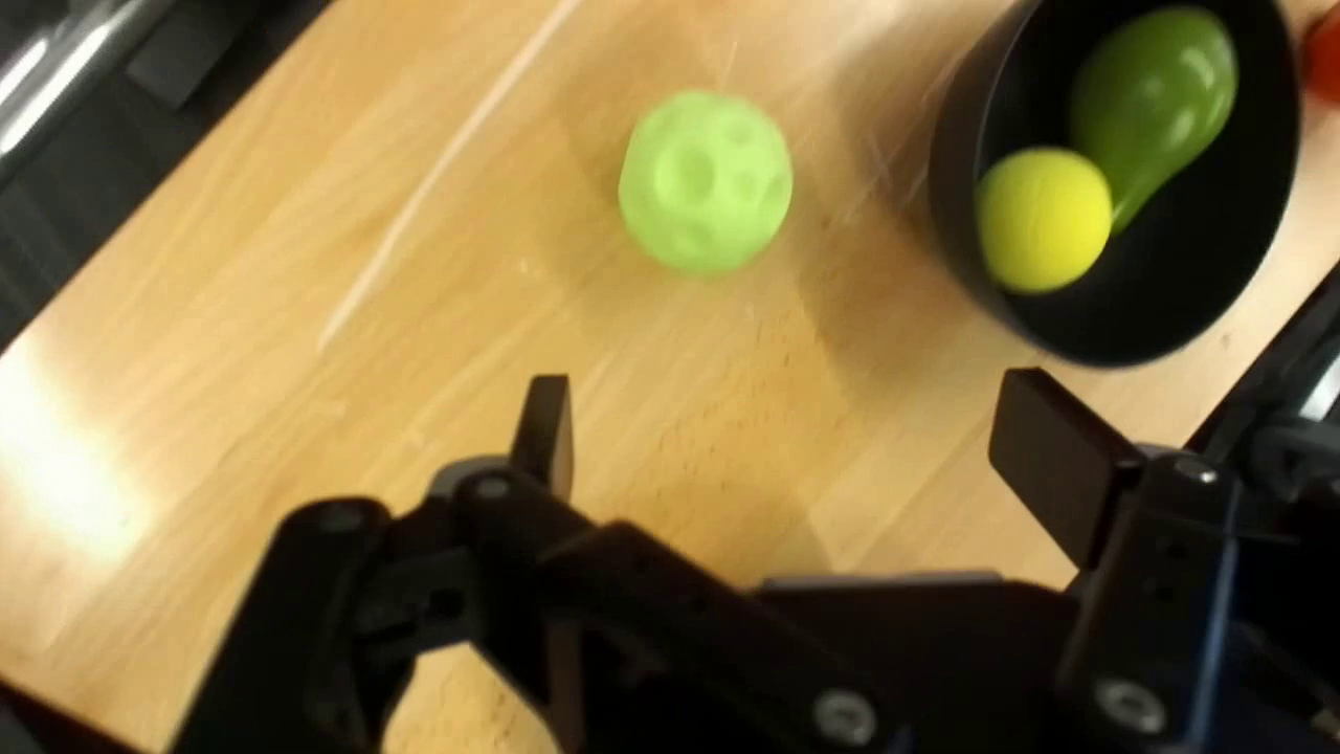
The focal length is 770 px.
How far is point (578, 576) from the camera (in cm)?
8.8
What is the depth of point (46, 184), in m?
0.897
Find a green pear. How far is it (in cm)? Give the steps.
Position in the image: (1156, 80)
Edge pixels: (1093, 51), (1197, 156)
Size in the image = sqrt((1197 - 1093)^2 + (156 - 51)^2) = 148 px
True size: about 6.0 cm
Distance = focal length * true size / size in the image = 770 * 6.0 / 148 = 31.2 cm
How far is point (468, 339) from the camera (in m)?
0.304
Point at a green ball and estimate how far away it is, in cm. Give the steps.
Position in the image: (705, 181)
Edge pixels: (686, 270), (726, 96)
Size in the image = sqrt((726 - 686)^2 + (270 - 96)^2) = 179 px
True size: about 5.8 cm
Distance = focal length * true size / size in the image = 770 * 5.8 / 179 = 24.9 cm
